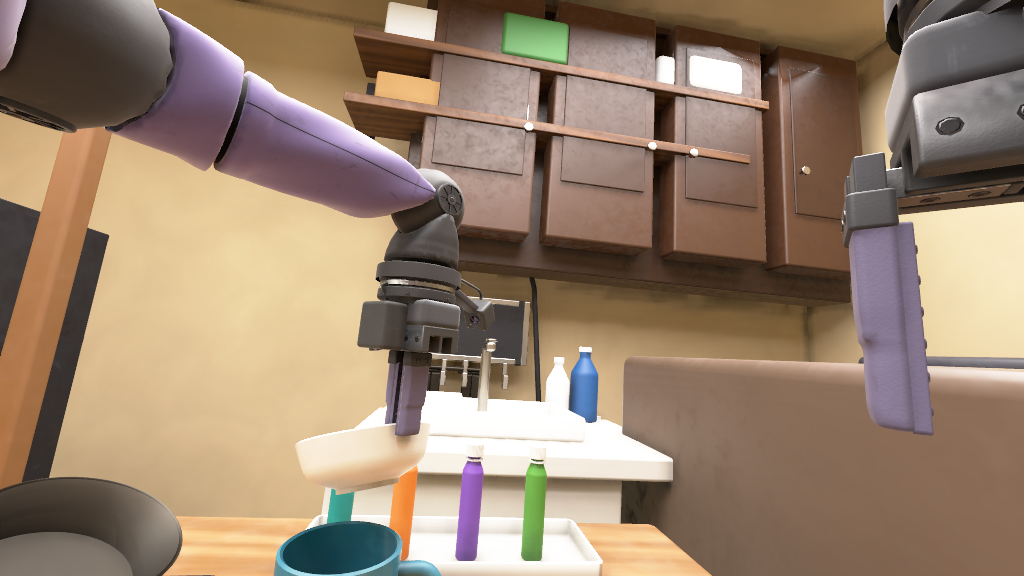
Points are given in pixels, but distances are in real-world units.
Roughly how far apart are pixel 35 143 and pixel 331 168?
97.94 inches

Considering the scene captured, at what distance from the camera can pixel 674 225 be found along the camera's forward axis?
1623 millimetres

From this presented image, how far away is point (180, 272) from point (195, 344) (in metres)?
0.323

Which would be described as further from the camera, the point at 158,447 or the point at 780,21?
the point at 780,21

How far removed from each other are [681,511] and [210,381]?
1.841 meters

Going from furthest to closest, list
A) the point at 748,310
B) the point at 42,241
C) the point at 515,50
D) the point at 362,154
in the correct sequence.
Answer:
the point at 748,310, the point at 515,50, the point at 42,241, the point at 362,154

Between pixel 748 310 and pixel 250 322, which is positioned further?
pixel 748 310

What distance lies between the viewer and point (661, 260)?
1.740 m

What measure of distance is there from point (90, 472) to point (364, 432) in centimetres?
210.3

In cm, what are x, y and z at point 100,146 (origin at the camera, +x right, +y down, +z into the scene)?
(-65.2, -22.4, 63.3)

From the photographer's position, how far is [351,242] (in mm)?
1863

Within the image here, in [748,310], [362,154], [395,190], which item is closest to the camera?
[362,154]

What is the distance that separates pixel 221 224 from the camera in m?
1.788

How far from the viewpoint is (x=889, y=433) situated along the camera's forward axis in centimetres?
45.5

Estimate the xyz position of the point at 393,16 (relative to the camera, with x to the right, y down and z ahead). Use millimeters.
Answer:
(-469, -1074, 1579)

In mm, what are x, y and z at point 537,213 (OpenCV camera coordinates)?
(108, -314, 1685)

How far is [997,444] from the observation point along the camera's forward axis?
1.200ft

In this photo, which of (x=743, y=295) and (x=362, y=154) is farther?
(x=743, y=295)

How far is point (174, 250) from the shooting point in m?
1.743

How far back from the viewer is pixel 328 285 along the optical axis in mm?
1819

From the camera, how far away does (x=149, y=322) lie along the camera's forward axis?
168.6cm

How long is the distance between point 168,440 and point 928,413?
2.230 metres

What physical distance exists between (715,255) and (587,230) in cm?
54.8
